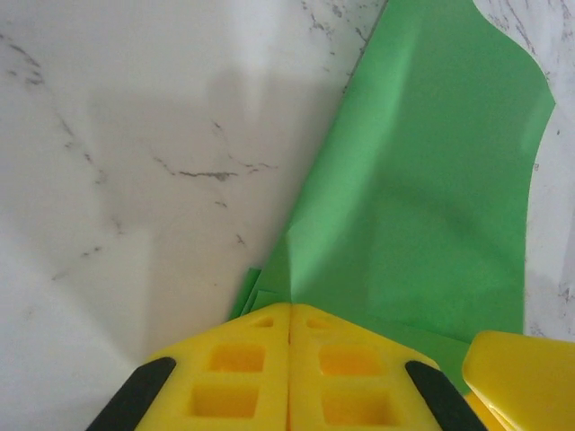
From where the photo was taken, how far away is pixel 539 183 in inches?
6.04

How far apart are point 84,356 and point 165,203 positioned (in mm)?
34

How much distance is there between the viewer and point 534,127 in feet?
0.465

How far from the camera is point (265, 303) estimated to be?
3.46 inches

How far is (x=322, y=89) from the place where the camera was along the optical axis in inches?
3.50

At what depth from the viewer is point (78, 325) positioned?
0.068 metres

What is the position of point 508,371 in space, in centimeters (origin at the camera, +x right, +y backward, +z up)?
(5.6, -8.7, -3.9)

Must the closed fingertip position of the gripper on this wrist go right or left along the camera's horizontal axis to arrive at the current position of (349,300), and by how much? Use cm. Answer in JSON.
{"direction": "right", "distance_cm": 1.8}

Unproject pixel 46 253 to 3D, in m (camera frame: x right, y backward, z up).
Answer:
(-0.044, -0.064, -0.007)

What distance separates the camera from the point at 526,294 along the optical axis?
0.534 feet

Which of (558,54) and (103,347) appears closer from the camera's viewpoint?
(103,347)

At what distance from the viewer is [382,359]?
0.065 m

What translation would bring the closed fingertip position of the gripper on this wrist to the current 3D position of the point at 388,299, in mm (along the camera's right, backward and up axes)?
(31, -16, 3)

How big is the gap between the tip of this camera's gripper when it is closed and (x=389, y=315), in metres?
0.037

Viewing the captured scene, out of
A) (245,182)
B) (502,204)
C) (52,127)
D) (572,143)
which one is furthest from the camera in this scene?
(572,143)

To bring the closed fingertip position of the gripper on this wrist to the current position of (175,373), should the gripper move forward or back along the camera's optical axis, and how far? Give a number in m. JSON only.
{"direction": "back", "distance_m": 0.035}

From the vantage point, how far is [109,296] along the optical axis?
0.070 metres

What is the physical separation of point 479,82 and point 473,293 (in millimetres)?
80

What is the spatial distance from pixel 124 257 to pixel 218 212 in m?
0.022

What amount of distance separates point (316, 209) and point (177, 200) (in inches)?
1.38

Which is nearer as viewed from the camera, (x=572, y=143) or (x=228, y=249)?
(x=228, y=249)

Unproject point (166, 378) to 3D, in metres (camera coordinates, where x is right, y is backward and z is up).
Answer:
(-0.020, -0.059, -0.028)

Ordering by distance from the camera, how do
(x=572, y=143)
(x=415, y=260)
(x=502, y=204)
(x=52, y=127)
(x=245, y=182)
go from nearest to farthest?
(x=52, y=127), (x=245, y=182), (x=415, y=260), (x=502, y=204), (x=572, y=143)

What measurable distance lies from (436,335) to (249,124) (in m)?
0.101

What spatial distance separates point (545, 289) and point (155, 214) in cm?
18.9

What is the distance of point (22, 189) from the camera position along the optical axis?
0.061 metres

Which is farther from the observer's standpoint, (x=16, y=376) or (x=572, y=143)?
(x=572, y=143)
